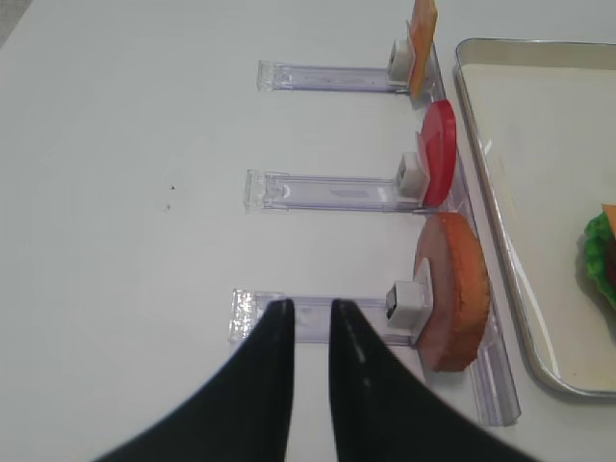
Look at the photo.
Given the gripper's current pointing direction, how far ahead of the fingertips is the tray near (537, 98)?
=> About 0.383 metres, forward only.
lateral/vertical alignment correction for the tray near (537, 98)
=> Slide 0.233 metres to the right and 0.000 metres up.
